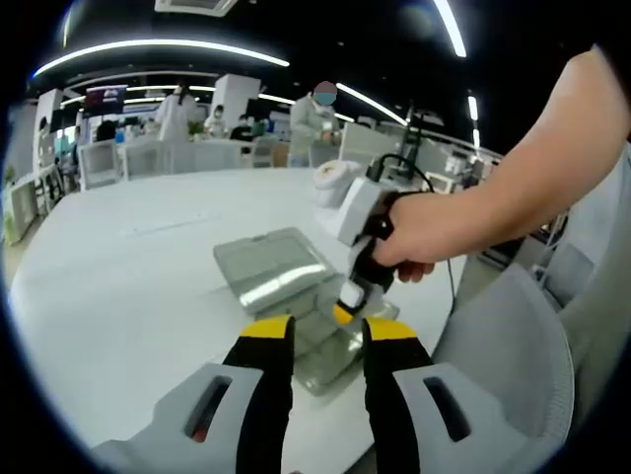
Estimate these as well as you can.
The box at (330, 364) — depth? Round it. Answer in a sentence. It's roughly 9 inches from the lens.
Is the white roll at (334, 180) nearer to the camera than the lid at (268, 265), or the other way round? Answer in a sentence. The white roll is closest.
Depth of the point at (425, 313) from the viewer? Round it. Answer in a sentence. I'd say 13 inches.
